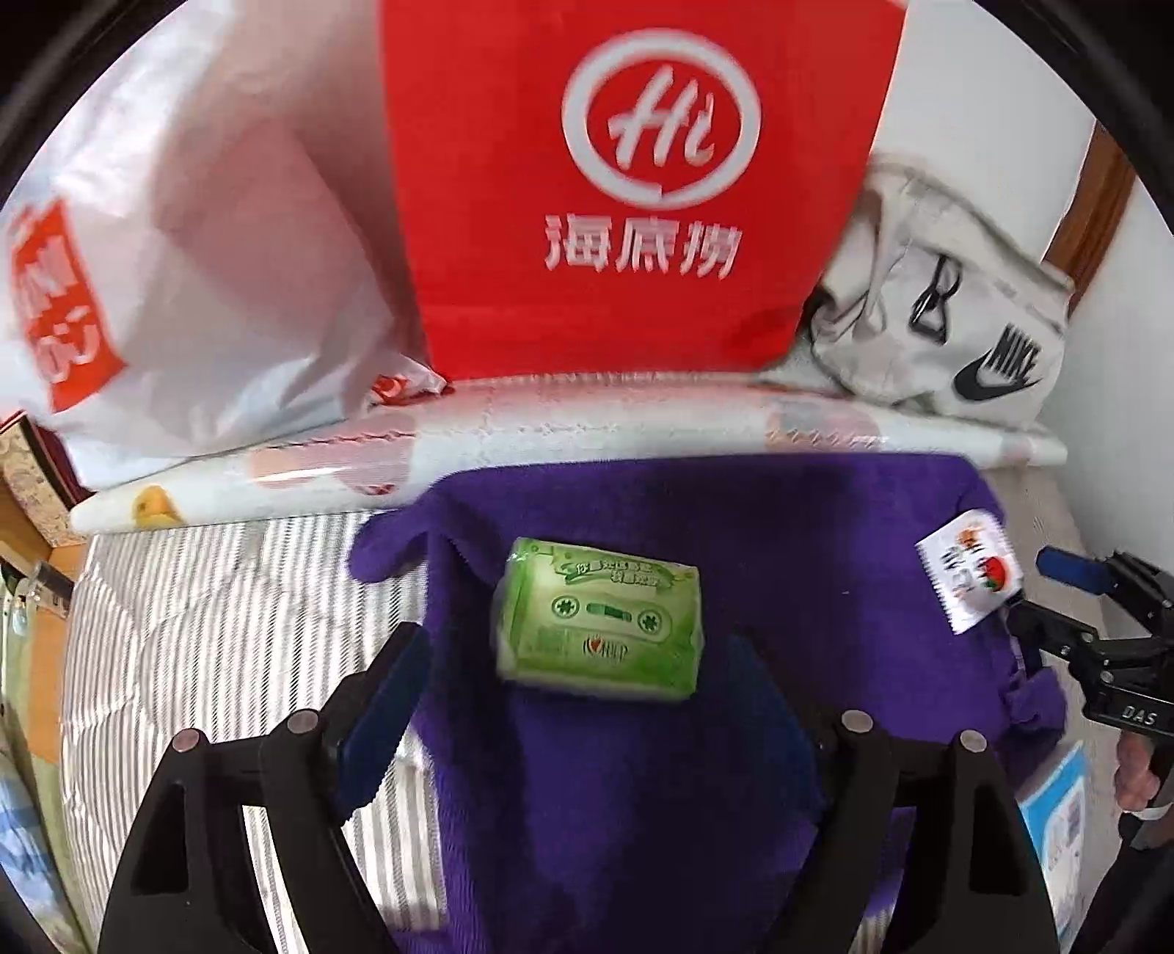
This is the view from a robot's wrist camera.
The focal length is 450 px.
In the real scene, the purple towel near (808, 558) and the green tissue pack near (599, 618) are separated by 119 millimetres, point to point.
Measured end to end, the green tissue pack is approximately 79 millimetres.
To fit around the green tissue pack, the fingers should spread 55 millimetres.
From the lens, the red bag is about 158 millimetres away.
